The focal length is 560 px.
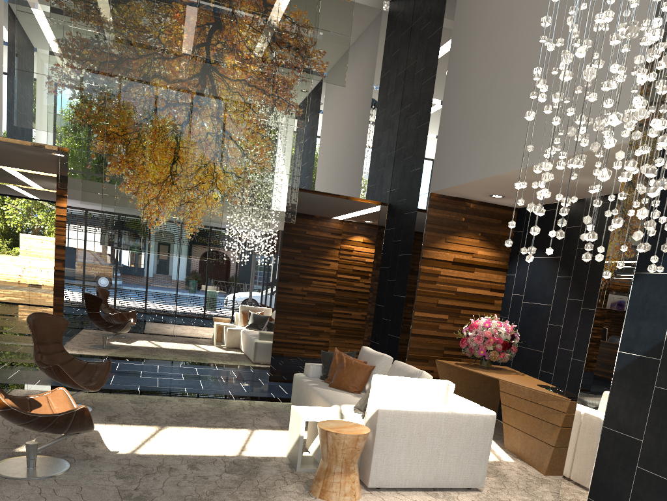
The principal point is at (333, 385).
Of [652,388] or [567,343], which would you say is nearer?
[652,388]

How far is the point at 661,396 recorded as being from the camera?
12.1 feet

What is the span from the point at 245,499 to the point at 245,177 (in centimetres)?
443

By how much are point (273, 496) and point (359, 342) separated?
800 centimetres

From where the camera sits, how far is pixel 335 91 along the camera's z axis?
779 centimetres

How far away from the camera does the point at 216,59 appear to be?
6.45 m

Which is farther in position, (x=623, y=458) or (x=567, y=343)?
(x=567, y=343)

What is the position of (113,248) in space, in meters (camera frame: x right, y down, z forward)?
(-2.89, -1.80, 7.39)

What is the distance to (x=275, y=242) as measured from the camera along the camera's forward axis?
797 cm

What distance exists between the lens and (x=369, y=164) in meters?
8.14

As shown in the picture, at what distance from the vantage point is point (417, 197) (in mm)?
7386

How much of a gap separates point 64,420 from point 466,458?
9.79ft

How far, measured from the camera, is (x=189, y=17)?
629 centimetres

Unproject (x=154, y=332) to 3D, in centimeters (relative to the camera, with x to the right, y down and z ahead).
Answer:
(-247, -73, 775)

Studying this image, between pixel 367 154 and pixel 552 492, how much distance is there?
5538 millimetres

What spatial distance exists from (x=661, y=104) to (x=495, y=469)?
3.16 metres

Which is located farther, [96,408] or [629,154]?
[96,408]

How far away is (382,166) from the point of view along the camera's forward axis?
819 centimetres

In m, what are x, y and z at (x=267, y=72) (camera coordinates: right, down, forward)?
(-0.78, -3.69, 6.64)

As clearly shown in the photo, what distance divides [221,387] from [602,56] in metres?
5.45

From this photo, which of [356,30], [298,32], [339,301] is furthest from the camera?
[339,301]

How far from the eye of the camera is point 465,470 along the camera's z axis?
452 cm

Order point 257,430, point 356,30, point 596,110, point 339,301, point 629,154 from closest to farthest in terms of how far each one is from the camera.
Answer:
point 629,154 < point 596,110 < point 257,430 < point 356,30 < point 339,301
